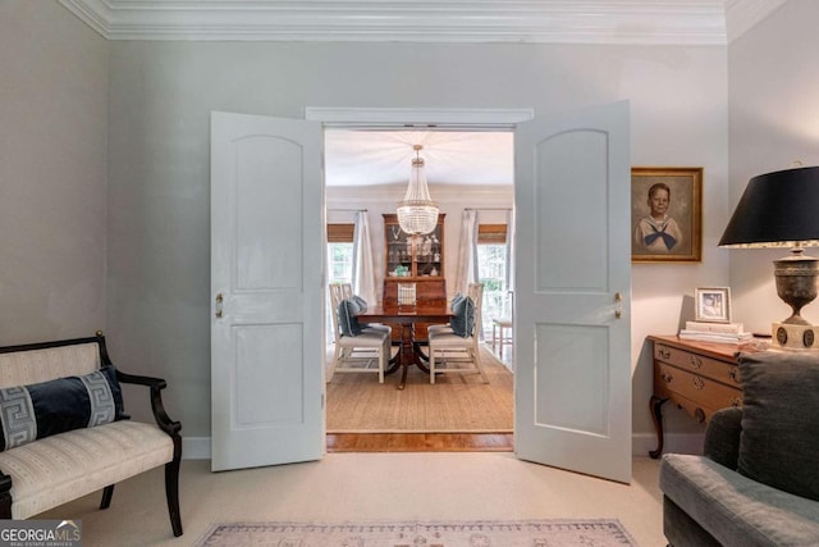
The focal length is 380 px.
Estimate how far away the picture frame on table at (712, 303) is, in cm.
226.8
